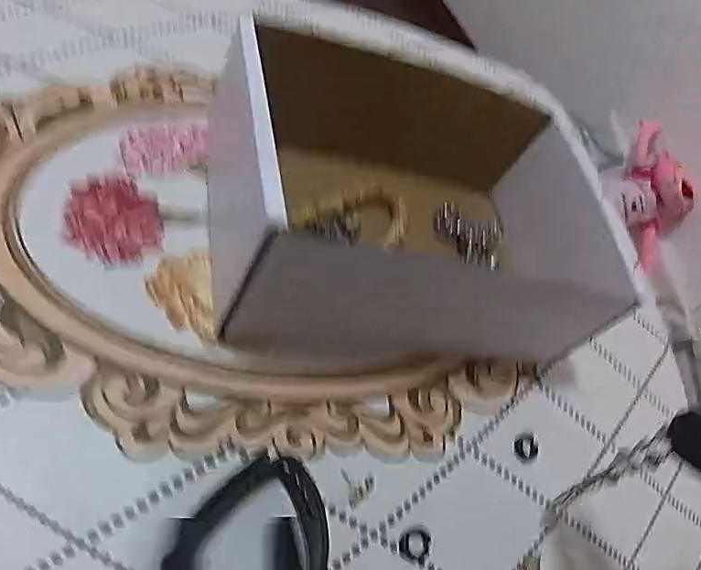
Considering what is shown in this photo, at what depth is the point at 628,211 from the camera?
0.823 meters

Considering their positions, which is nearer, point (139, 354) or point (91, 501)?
point (91, 501)

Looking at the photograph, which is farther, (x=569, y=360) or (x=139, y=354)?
(x=569, y=360)

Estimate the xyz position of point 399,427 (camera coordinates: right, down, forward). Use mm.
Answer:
(21, 57, 225)

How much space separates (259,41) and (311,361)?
139 mm

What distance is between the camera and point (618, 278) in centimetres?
24.5

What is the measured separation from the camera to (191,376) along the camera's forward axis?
0.643ft

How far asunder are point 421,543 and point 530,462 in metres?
0.076

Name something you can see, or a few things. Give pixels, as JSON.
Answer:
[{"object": "black band", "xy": [306, 489]}]

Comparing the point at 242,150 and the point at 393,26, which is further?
the point at 393,26

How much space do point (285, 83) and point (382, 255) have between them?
0.118 meters

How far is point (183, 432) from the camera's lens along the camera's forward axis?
0.184 metres

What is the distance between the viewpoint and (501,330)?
0.240 m

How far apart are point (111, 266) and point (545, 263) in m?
0.216

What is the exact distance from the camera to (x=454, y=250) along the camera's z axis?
0.294 metres

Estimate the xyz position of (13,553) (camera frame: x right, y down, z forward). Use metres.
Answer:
(-0.103, 0.082, 0.136)

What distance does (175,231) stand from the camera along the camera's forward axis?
0.744 ft

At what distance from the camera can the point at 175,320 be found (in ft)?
0.673
